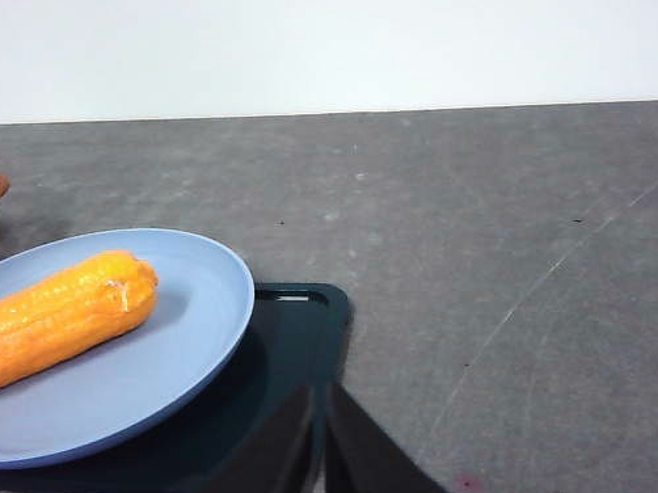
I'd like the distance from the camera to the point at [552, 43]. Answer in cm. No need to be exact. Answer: 64 cm.
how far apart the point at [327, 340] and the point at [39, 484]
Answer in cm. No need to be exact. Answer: 16 cm.
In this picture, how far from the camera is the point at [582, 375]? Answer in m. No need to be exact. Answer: 0.30 m.
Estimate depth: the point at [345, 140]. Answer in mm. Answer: 630 mm.
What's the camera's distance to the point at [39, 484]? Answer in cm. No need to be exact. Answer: 26 cm.
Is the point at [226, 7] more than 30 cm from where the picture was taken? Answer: Yes.
